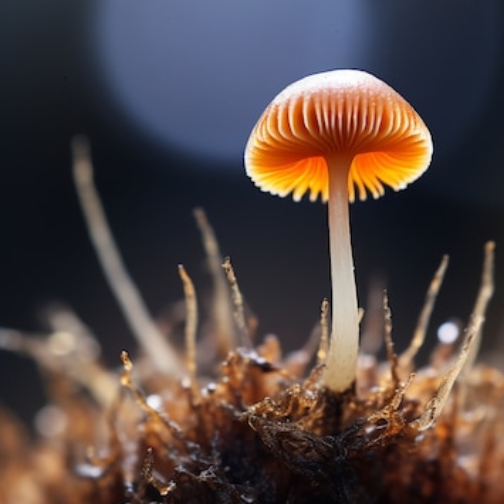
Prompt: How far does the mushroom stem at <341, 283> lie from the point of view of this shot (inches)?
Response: 3.3 inches

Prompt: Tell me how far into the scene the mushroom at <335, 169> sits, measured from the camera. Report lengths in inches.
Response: 3.4 inches

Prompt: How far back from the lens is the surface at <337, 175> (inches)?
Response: 3.4 inches

